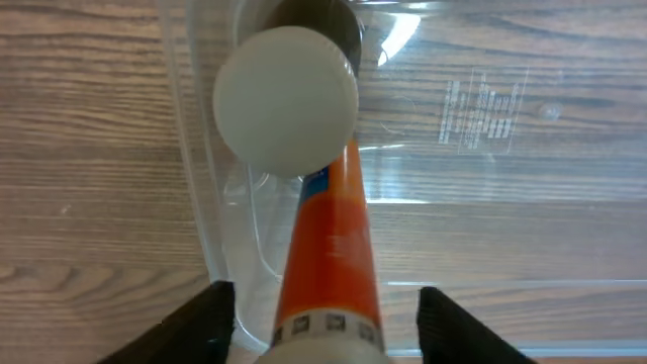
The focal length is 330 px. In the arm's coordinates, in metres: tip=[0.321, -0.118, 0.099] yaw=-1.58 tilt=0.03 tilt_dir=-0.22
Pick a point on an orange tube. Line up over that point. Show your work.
Orange tube: pixel (332, 243)
Going straight down, the gripper lands at: (322, 163)
Gap right in the picture ≈ 0.003 m
Gap up in the picture ≈ 0.017 m (measured parallel to the ground, though from here the point appears below the landing spot)
Picture right, in the arm's axes = (cos(yaw), sin(yaw)) = (cos(-1.58), sin(-1.58)) = (-0.009, -1.000)
Picture up, in the arm's axes = (-sin(yaw), cos(yaw)) = (1.000, -0.009)
Move = gap right * picture right + gap up * picture up = 0.003 * (-0.009, -1.000) + 0.017 * (1.000, -0.009) = (0.017, -0.003) m
New position = tip + move = (0.321, -0.118) + (0.017, -0.003) = (0.338, -0.121) m
Distance to move = sqrt(0.017^2 + (-0.003)^2) = 0.017 m
Already lined up (within 0.02 m)? 0.017 < 0.02, so yes
